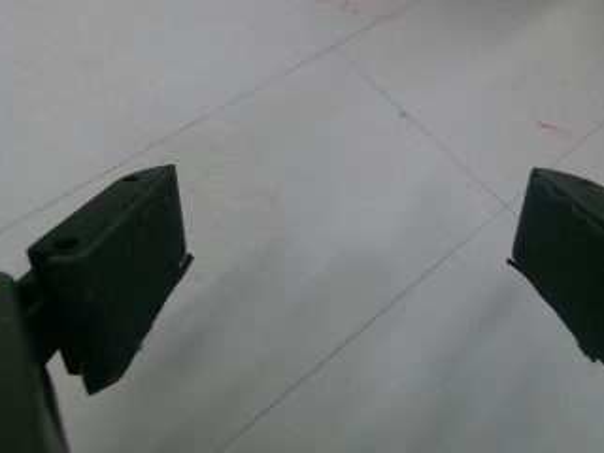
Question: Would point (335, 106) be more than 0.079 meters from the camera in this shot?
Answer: Yes

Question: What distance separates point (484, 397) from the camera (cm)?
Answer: 11.0 centimeters

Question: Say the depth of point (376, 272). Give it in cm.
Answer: 12.7 centimeters

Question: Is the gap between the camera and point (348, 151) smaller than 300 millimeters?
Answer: Yes

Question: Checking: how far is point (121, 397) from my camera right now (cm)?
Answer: 11.1 centimeters

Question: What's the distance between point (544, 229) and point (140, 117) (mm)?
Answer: 135 millimeters

